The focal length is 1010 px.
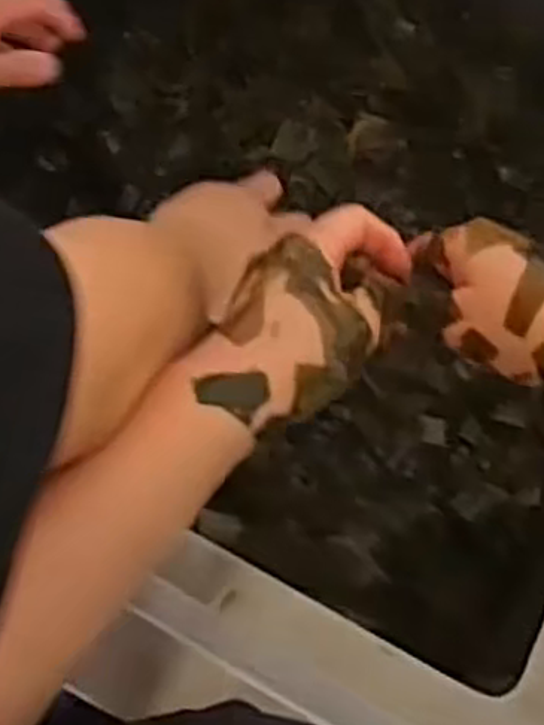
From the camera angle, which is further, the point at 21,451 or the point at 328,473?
the point at 328,473

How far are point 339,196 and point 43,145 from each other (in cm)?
27.1

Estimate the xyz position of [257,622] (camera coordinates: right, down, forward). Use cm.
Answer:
(-0.9, 14.2, 60.2)

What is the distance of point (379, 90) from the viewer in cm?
88.1

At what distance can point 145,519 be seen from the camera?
37.3 centimetres

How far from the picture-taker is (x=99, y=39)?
864 mm

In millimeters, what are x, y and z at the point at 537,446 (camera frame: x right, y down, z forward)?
(204, 60, 813)

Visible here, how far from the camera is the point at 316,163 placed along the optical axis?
2.694 ft

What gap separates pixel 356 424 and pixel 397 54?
13.36 inches

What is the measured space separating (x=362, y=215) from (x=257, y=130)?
1.320 ft

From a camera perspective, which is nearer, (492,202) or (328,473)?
(328,473)

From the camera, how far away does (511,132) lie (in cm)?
89.2

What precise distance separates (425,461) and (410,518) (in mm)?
45

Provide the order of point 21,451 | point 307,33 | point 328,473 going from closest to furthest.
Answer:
point 21,451
point 328,473
point 307,33

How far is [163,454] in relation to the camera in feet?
1.226

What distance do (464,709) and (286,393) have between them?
0.275 meters

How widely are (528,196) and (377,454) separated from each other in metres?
0.272

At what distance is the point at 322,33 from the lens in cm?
87.2

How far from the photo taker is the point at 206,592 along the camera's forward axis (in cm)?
59.9

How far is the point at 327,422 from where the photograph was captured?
2.563ft

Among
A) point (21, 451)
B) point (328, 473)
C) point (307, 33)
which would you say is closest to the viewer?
point (21, 451)

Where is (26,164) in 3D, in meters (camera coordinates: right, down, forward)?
(-0.219, -0.176, 0.872)
